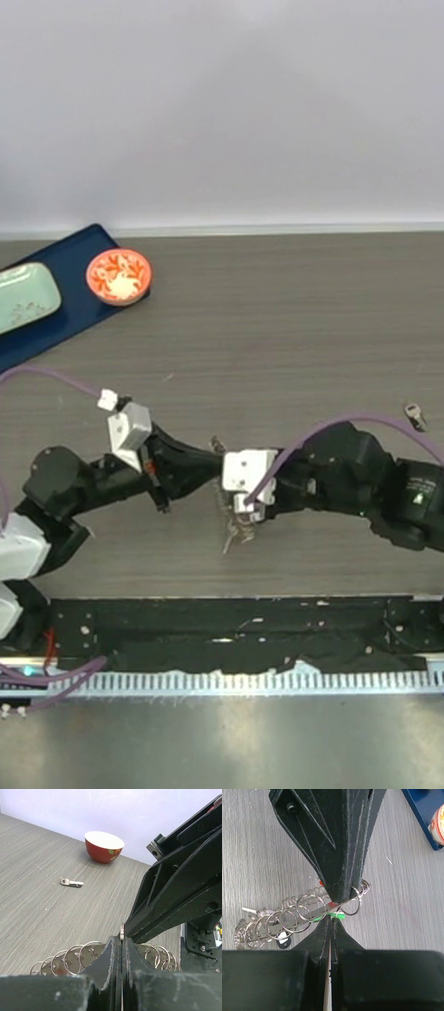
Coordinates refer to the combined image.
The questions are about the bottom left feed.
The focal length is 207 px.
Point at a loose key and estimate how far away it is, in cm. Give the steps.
Position in the image: (71, 882)
Edges: (60, 881), (82, 885)
Size in pixels = sqrt((82 - 60)^2 + (885 - 881)^2) = 22 px
Actual size: about 5.3 cm
Distance = focal length * actual size / size in pixels = 207 * 5.3 / 22 = 49.9 cm
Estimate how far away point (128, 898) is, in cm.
52.0
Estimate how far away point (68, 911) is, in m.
0.430
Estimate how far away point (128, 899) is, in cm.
52.0
